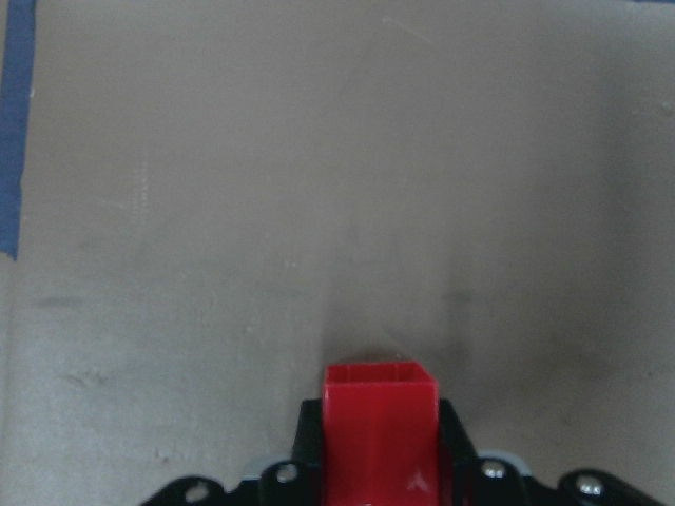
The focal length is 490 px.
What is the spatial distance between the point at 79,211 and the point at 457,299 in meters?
0.13

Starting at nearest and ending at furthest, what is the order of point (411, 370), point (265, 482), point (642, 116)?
1. point (265, 482)
2. point (411, 370)
3. point (642, 116)

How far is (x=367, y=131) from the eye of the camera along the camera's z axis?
6.70 inches

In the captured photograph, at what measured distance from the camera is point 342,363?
0.546ft

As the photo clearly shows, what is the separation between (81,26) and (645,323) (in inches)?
8.71

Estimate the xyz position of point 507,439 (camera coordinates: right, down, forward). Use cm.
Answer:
(5.7, 6.4, 16.8)

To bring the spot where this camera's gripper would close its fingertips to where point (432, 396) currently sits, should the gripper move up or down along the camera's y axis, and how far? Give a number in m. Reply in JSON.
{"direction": "up", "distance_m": 0.018}

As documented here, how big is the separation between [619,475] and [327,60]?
0.577ft

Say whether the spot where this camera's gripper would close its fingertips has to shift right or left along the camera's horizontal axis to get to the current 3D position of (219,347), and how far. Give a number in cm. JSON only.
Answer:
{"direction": "left", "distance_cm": 5.2}

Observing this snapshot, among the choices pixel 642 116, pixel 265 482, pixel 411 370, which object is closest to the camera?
pixel 265 482

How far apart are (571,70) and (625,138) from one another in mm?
31

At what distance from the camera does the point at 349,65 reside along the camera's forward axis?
6.73 inches

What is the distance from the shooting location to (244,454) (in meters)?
0.16

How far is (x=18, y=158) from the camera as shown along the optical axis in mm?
166

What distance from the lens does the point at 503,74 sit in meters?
0.17

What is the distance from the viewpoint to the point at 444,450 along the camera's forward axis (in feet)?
0.43

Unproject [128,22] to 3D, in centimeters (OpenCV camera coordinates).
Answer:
(-7.3, -8.0, 16.9)

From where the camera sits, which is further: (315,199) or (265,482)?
(315,199)

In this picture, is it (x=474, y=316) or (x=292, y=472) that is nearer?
(x=292, y=472)

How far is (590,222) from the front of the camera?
17.2 centimetres

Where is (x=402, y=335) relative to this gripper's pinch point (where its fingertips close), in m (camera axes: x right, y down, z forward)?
(0.010, -0.029, 0.008)

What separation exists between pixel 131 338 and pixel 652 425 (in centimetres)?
18.1

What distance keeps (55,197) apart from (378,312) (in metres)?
0.12

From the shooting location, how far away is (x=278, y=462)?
11.6 centimetres

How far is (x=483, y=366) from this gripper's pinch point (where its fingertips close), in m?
0.04

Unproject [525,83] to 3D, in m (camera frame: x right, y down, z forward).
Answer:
(0.066, -0.060, 0.173)

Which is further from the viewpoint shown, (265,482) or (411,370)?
(411,370)
